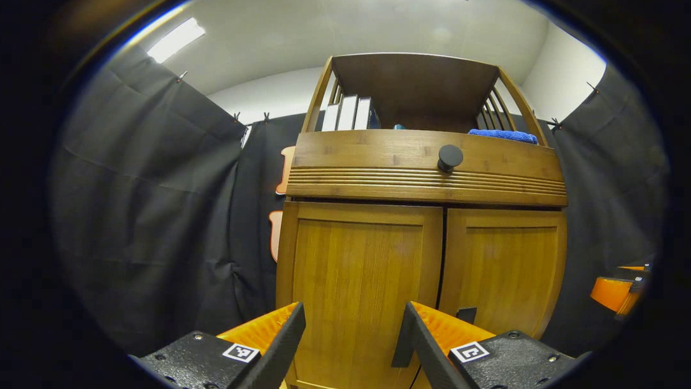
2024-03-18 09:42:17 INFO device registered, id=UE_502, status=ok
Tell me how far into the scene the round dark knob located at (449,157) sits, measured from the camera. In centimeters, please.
27.7cm
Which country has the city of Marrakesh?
Morocco
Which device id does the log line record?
UE_502
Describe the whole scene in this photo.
A wooden cabinet with two doors and a drawer above them stands in front of dark hanging fabric. An open shelf on top holds some upright white items and a folded blue cloth. Two gripper fingers with orange parts and printed markers reach in from the bottom edge.
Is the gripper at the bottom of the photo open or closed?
The gripper is open.
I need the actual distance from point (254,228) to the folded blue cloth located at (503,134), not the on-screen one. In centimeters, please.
111.3cm
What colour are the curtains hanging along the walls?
Black or dark grey
